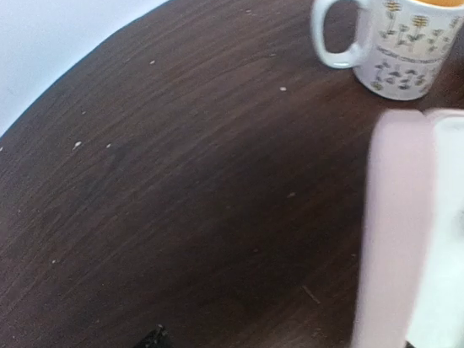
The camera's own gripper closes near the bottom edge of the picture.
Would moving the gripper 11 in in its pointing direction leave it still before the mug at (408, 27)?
No
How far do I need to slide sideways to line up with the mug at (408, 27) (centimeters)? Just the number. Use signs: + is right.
10
